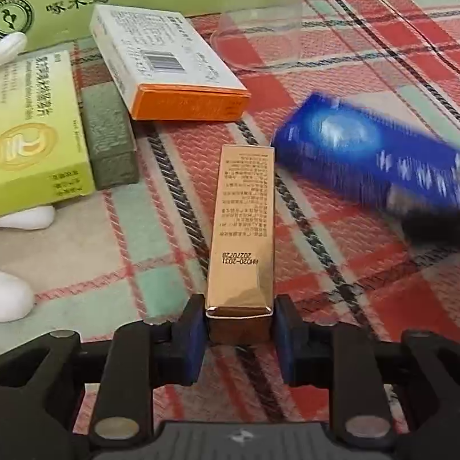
If the blue pack were pushed sideways toward the image's nearest edge, would it go right or left?
right
Suppose the blue pack moved straight down the image without any sideways drift. Would it end up in the left half of the frame?
no
